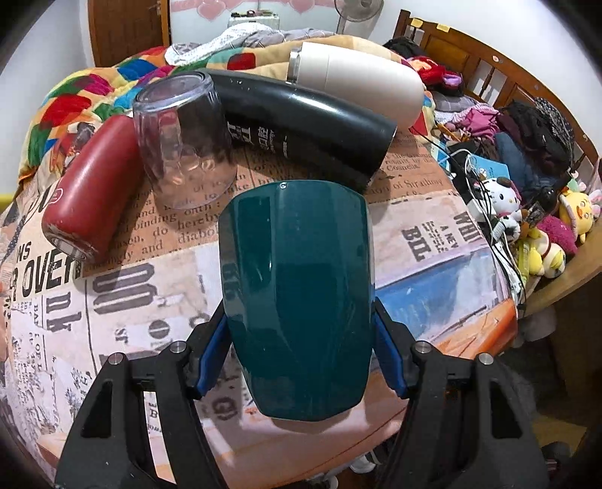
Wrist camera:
The estimated distance from the white flask at pixel (358,83) to the dark teal cup at pixel (297,297) is 8 inches.
Between the white flask at pixel (358,83) and the dark teal cup, the one lying at greater depth is the white flask.
The black flask at pixel (301,124) is at a depth of 6 inches.
